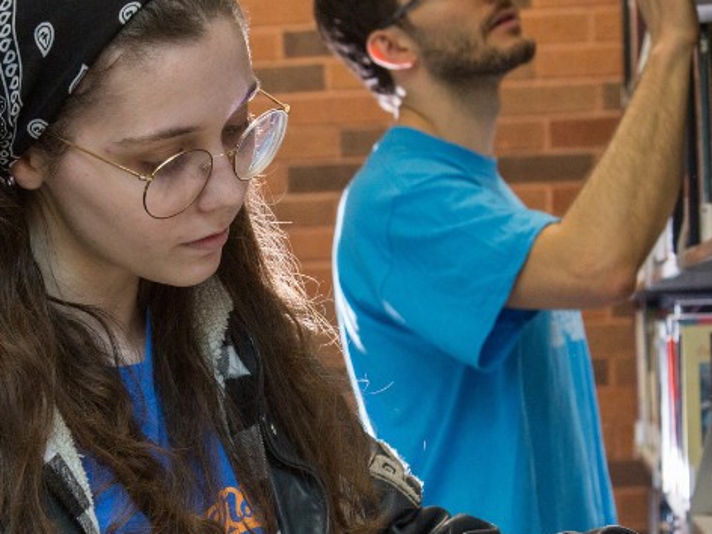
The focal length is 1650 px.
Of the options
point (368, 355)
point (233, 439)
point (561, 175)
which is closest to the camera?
point (233, 439)

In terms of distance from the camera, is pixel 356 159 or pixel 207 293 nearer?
pixel 207 293

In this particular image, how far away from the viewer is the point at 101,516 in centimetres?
122

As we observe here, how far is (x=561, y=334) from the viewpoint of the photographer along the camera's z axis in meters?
2.33

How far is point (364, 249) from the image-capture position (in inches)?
88.1

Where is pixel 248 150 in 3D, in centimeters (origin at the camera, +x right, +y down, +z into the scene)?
(-9, -9, 132)

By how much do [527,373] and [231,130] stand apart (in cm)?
103

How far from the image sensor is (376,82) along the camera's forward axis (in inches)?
102

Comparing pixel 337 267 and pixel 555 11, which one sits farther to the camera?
pixel 555 11

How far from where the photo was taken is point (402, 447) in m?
2.19

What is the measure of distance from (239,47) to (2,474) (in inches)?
15.1

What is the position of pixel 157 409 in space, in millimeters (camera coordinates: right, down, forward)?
(-161, 116, 1336)

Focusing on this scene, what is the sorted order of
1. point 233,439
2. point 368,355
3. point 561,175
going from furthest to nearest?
point 561,175 → point 368,355 → point 233,439

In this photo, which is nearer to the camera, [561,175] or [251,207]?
[251,207]

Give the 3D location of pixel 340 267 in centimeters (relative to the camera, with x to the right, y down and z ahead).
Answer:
(-2, 0, 230)

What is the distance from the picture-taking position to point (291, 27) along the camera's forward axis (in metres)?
4.01

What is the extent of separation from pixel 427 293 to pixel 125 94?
934 mm

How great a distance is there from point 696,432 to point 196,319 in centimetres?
150

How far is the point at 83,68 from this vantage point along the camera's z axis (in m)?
1.22

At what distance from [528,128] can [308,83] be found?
0.53 meters

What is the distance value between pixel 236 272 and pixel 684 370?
1.44 metres

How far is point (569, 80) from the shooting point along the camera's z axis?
394cm

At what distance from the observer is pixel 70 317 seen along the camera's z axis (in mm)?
1302
